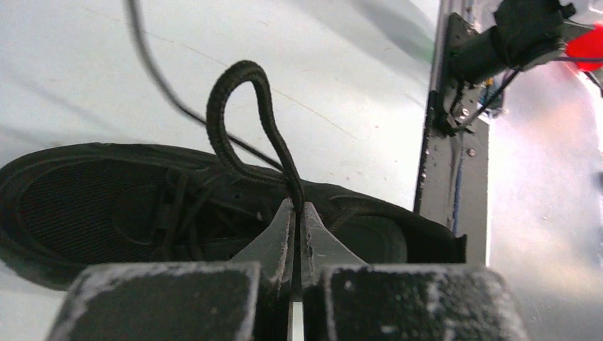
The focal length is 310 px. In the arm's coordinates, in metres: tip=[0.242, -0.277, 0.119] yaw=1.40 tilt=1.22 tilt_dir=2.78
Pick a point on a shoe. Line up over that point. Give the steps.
Shoe: at (94, 197)
Going straight down, the gripper lands at: (235, 229)
Gap right in the picture ~ -0.090 m
Gap up in the picture ~ 0.005 m
Picture right, in the arm's axes = (cos(yaw), sin(yaw)) = (cos(1.40), sin(1.40)) = (0.170, 0.985)
Picture up, in the arm's axes = (-sin(yaw), cos(yaw)) = (-0.985, 0.170)
Move = gap right * picture right + gap up * picture up = -0.090 * (0.170, 0.985) + 0.005 * (-0.985, 0.170) = (-0.020, -0.088) m
Goal = tip + move = (0.242, -0.277) + (-0.020, -0.088) = (0.222, -0.365) m
Distance to move = sqrt((-0.020)**2 + (-0.088)**2) = 0.090 m
Lined up before moving (within 0.02 m)? 0.090 >= 0.02, so no
